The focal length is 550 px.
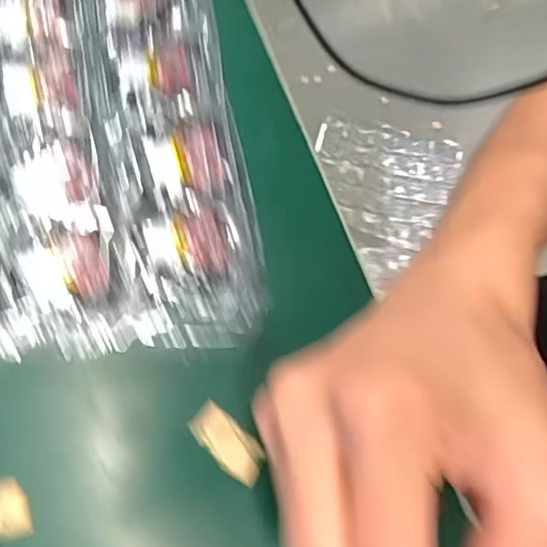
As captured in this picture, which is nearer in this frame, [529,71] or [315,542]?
[315,542]

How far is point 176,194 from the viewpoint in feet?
0.822

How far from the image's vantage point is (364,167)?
3.780ft

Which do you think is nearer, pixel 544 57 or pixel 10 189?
pixel 10 189

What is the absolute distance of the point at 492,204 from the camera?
287 millimetres

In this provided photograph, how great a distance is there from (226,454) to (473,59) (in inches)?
53.29

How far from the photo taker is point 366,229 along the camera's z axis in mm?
1122

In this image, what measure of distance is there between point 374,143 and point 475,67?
0.382 meters

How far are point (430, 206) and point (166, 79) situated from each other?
91.3cm

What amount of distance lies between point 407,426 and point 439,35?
1.339m

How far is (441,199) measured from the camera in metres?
1.132

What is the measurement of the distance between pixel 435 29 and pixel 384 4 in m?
0.136

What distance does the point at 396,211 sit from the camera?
3.655ft

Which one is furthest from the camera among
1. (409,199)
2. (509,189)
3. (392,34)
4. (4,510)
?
(392,34)

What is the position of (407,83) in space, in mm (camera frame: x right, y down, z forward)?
(276, -422, 1373)

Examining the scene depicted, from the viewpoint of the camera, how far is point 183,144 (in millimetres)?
260

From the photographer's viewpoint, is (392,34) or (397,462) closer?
(397,462)

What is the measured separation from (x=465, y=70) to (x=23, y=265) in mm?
1349

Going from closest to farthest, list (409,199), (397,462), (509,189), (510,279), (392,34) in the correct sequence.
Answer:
(397,462) → (510,279) → (509,189) → (409,199) → (392,34)

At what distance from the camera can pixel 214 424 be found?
22.7 centimetres

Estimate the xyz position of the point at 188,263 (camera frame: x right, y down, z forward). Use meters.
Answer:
(-0.039, -0.004, 0.234)

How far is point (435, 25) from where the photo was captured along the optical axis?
133.4 centimetres

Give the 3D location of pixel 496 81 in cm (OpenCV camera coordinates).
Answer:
(47.1, -42.4, 141.7)
